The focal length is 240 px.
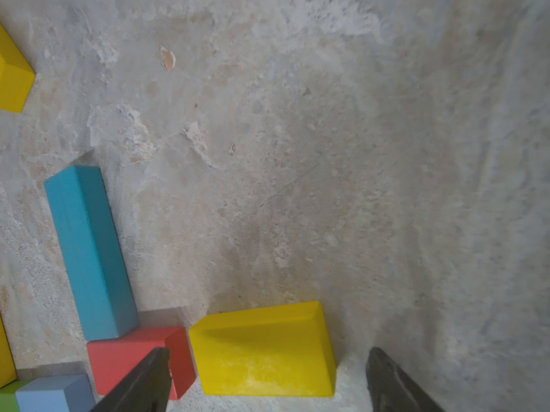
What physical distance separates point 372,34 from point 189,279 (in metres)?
0.13

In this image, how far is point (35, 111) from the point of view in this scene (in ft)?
0.51

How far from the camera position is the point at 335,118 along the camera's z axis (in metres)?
0.10

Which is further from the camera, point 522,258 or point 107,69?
point 107,69

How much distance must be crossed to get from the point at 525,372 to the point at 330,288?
6.7 centimetres

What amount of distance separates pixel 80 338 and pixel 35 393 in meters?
0.05

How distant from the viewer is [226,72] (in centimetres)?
11.1

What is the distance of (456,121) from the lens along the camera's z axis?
8.5 centimetres

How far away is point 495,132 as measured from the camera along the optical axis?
82mm

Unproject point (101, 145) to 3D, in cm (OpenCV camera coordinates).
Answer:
(-10.1, -3.2, 13.9)

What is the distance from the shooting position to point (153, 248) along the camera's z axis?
0.428 feet

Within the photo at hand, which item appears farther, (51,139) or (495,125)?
(51,139)

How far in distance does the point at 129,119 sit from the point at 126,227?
0.184 ft

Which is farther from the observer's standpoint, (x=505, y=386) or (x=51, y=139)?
(x=51, y=139)

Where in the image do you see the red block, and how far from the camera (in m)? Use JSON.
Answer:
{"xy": [121, 358], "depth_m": 0.122}

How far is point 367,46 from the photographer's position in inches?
3.65

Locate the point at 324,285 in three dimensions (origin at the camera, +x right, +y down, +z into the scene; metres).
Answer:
(0.021, 0.032, 0.102)

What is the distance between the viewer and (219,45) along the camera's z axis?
112 mm
